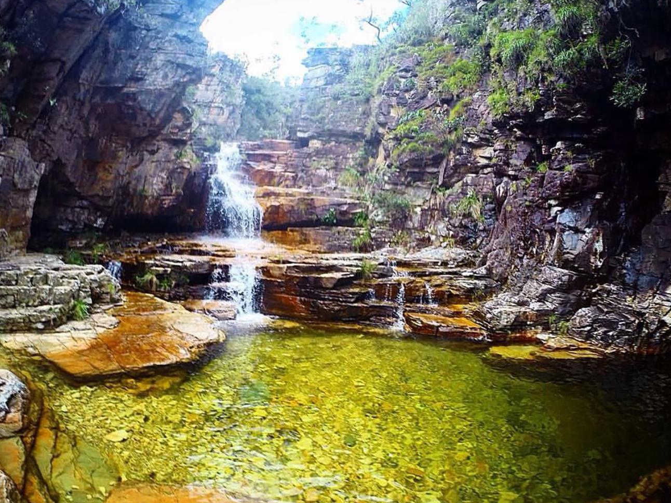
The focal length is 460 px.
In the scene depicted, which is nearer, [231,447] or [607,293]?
[231,447]

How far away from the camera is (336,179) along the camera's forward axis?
21975 millimetres

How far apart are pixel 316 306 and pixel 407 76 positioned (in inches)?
527

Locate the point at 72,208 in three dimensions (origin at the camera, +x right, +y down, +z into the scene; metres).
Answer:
(-8.56, -1.39, 14.91)

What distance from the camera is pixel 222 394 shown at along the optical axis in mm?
6847

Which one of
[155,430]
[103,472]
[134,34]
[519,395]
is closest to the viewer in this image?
[103,472]

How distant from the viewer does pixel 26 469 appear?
162 inches

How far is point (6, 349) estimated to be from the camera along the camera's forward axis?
6814 mm

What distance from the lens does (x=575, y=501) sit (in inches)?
189

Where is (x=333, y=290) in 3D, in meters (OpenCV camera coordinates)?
(-0.06, 1.01, 11.83)

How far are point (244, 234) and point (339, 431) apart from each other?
43.5 feet

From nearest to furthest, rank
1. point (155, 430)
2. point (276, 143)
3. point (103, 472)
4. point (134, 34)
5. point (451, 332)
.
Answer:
point (103, 472) → point (155, 430) → point (451, 332) → point (134, 34) → point (276, 143)

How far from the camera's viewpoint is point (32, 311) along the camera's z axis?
26.1 ft

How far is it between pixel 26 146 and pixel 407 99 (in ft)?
47.2

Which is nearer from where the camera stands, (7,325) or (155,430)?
(155,430)

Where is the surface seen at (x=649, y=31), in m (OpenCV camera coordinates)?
(5.65, -3.96, 8.19)

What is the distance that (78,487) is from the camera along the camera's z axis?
4.29m

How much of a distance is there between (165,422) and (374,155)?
58.0 feet

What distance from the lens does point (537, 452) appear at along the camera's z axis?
226 inches

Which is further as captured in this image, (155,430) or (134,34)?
(134,34)

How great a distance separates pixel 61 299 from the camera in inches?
333

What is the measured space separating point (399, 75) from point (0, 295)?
17809 millimetres

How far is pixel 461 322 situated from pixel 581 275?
123 inches
